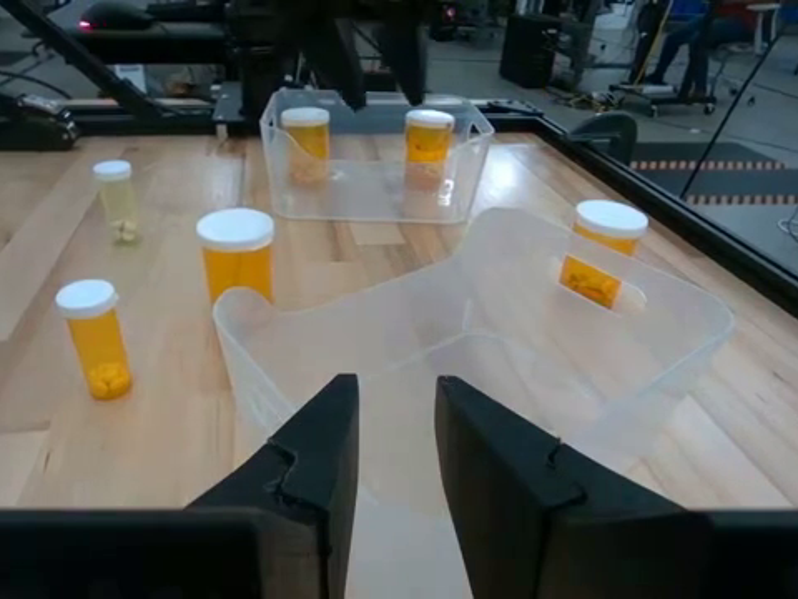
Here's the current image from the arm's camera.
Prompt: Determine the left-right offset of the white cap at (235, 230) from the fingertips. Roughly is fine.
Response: left by 0.08 metres

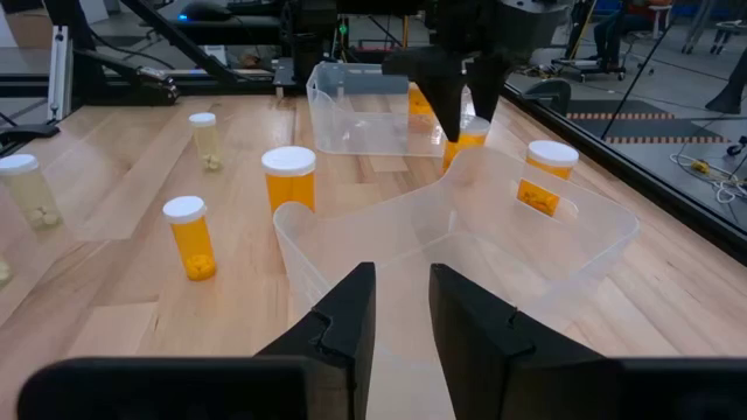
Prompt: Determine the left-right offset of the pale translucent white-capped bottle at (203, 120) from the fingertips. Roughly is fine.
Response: left by 0.19 metres

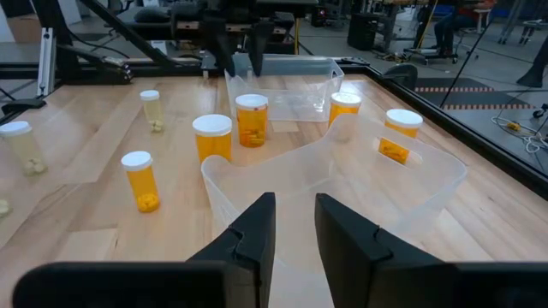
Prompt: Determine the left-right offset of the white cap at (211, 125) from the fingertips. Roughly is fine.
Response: left by 0.08 metres

